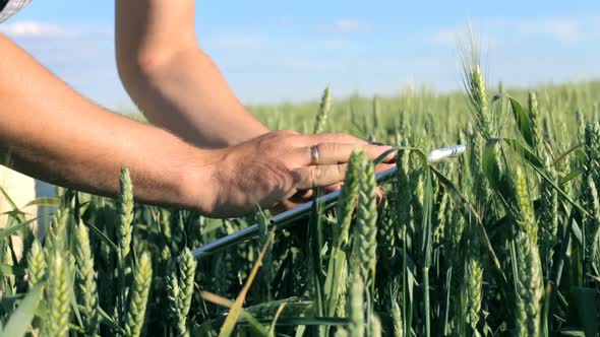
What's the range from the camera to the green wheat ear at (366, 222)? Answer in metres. About 0.862 metres.
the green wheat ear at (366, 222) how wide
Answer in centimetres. 1.5 centimetres wide.
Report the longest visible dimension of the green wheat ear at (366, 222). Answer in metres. Around 0.095 metres long.
